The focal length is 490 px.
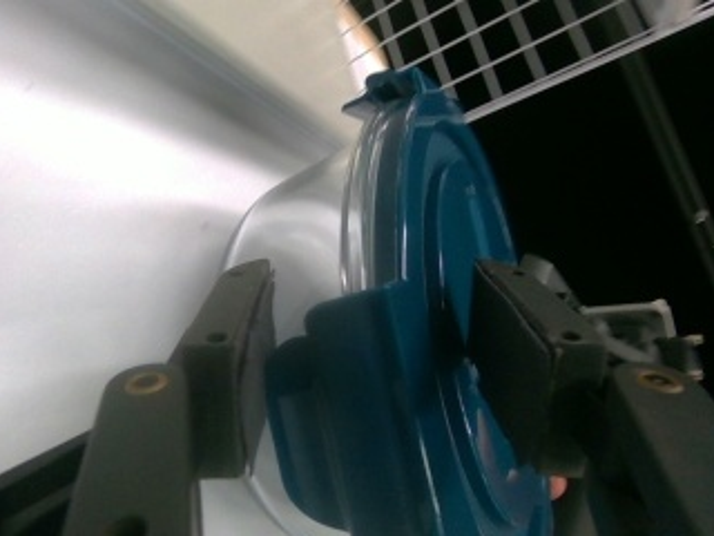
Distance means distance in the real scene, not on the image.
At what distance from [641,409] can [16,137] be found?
0.454 ft

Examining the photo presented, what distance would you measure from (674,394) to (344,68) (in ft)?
1.00

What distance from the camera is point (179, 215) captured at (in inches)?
6.26

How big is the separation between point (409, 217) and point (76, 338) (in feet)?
0.28

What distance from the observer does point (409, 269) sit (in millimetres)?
92

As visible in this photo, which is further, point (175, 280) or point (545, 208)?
point (545, 208)

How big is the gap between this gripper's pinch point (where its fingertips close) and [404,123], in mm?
42

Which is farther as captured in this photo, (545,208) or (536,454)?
(545,208)

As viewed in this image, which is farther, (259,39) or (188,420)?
(259,39)

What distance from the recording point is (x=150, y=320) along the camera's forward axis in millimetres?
136

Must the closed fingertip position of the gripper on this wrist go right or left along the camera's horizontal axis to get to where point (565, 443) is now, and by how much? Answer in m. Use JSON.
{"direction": "right", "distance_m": 0.029}

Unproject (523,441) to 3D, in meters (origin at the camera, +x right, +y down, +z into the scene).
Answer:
(0.027, 0.028, 0.081)

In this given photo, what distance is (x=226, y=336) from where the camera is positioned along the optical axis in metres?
0.07

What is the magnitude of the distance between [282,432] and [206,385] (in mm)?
27

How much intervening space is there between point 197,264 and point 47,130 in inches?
2.33

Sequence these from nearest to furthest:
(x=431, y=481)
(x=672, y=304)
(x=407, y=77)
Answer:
(x=431, y=481)
(x=407, y=77)
(x=672, y=304)

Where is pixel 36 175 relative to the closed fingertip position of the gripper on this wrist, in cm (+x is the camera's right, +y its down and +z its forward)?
(-8.2, -3.1, 0.1)

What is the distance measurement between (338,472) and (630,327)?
24.9cm

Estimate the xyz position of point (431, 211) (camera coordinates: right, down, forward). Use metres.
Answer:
(0.017, -0.013, 0.114)

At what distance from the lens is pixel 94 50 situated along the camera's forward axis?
0.14 meters

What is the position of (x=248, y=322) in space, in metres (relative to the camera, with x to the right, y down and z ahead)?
(-0.018, 0.009, 0.080)

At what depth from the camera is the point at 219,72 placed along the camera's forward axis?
0.672 ft

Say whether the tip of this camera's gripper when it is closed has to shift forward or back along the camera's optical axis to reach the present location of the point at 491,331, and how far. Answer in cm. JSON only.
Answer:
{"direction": "back", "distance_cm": 2.1}

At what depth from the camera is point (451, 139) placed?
0.555 feet

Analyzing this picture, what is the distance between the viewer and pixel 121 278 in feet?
0.43

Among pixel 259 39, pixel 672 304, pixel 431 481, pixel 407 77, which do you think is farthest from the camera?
pixel 672 304

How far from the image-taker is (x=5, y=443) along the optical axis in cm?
9.3
